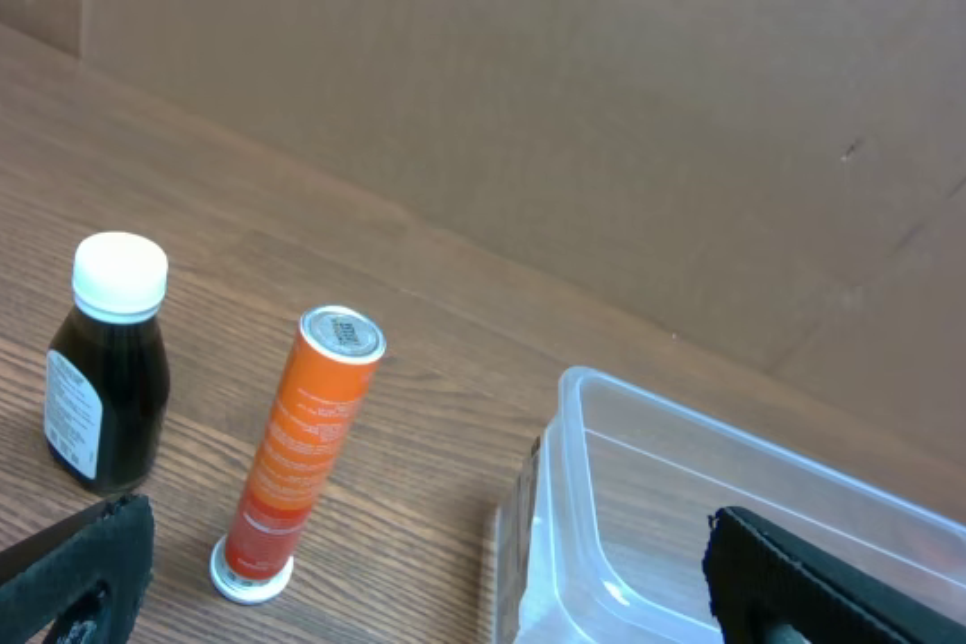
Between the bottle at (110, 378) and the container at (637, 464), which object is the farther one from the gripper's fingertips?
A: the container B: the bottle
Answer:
A
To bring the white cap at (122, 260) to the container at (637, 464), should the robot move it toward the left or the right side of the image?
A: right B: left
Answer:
A
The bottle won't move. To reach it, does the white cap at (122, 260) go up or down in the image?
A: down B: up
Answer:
A
